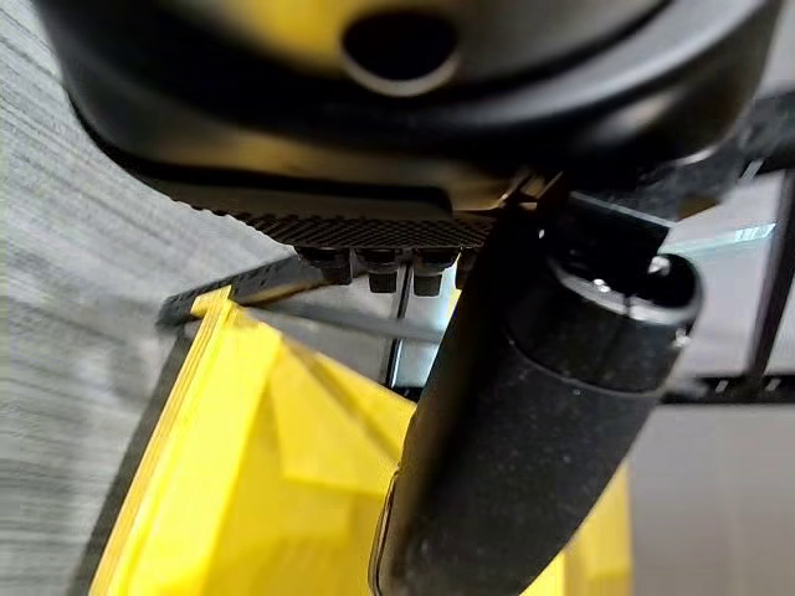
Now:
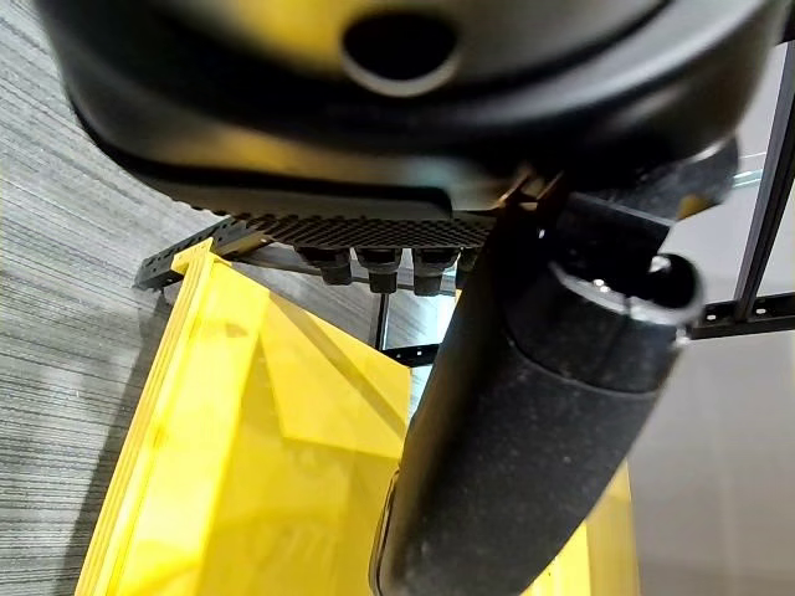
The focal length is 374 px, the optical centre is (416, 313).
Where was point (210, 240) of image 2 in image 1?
[228, 288]
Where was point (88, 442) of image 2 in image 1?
[104, 470]
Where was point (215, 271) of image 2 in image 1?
[232, 316]
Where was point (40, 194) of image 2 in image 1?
[76, 237]
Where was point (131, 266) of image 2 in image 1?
[156, 303]
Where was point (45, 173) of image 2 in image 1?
[83, 217]
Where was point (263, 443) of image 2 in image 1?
[266, 482]
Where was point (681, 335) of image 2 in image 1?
on the gripper
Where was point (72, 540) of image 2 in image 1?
[82, 566]
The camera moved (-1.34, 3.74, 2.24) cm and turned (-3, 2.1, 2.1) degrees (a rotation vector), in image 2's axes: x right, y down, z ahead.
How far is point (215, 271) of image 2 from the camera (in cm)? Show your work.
Match in image 1: (232, 316)
Lens distortion: small
With the camera's turn undone = (232, 316) rotated by (3, -2.1, -2.1) degrees = (214, 303)
Shift in y = 303 − 271 = 32 px
Pixels from centre = 303 − 313 = -10 px
Depth = (focal length × move down − pixels from centre × move ahead) ÷ shift = (374 × 3.74 − (-10) × 2.24) ÷ 32 = (1398.76 − (-22.4)) ÷ 32 = 1421.16 ÷ 32 = 44.4 cm
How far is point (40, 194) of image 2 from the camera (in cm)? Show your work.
Match in image 1: (76, 237)
Lens distortion: small
With the camera's turn undone = (76, 237) rotated by (3, -2.1, -2.1) degrees = (43, 227)
Shift in y = 227 − 194 = 33 px
Pixels from centre = 227 − 313 = -86 px
Depth = (focal length × move down − pixels from centre × move ahead) ÷ shift = (374 × 3.74 − (-86) × 2.24) ÷ 33 = (1398.76 − (-192.64)) ÷ 33 = 1591.4 ÷ 33 = 48.2 cm
